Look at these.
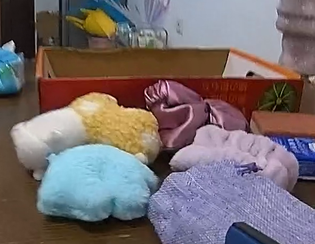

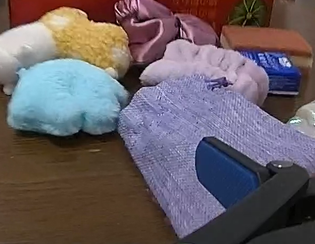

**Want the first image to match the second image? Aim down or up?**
down

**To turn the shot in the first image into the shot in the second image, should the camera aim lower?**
yes

